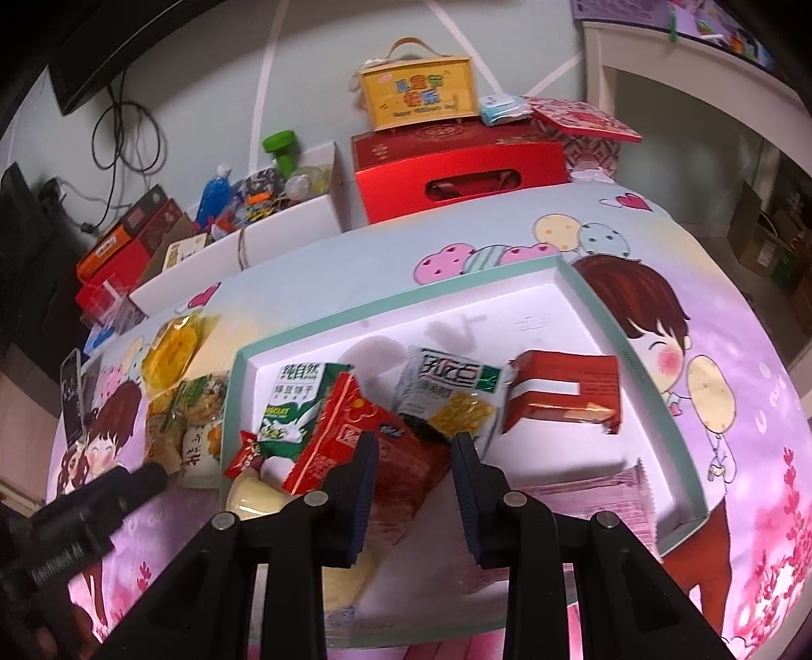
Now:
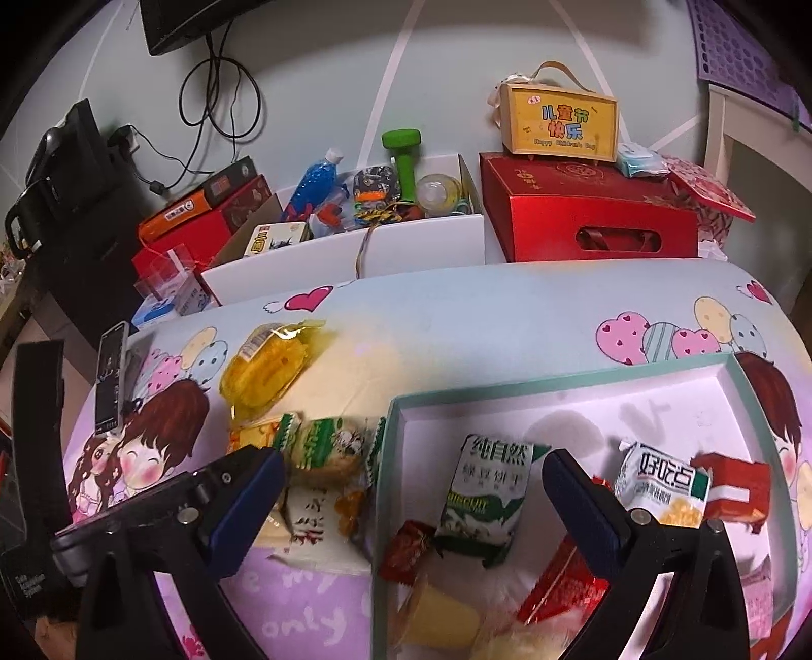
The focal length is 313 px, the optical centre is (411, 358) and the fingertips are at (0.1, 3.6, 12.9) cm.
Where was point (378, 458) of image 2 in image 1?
[227, 393]
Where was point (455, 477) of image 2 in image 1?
[270, 396]
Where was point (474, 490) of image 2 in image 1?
[280, 402]
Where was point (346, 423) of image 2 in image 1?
[214, 376]
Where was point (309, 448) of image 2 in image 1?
[188, 396]
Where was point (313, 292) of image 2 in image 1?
[207, 290]
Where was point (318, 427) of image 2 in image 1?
[197, 382]
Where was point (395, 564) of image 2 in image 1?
[235, 466]
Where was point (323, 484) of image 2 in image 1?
[202, 422]
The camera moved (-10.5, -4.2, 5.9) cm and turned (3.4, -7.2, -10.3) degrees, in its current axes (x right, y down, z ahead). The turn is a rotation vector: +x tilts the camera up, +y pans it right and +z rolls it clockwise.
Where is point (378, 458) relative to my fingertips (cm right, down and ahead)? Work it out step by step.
In image 1: (227, 393)
Lens distortion: too large to triangulate
Depth by eye ~ 18.4 cm
Right of the camera ~ -2.0 cm
Down from the camera ~ 6.1 cm
From the fingertips = (right, down, depth) - fingertips = (-2.0, 6.1, 18.4) - (0.1, 3.6, 12.9) = (-2.1, 2.5, 5.5) cm
Between the fingers? no
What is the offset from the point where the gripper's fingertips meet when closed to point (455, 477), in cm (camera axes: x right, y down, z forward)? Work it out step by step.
In image 1: (270, 396)
Lens distortion: too large to triangulate
Depth by eye ~ 16.3 cm
Right of the camera ~ 2.4 cm
Down from the camera ~ 6.6 cm
From the fingertips = (right, down, depth) - fingertips = (2.4, 6.6, 16.3) - (0.1, 3.6, 12.9) = (2.3, 3.0, 3.4) cm
Between the fingers? no
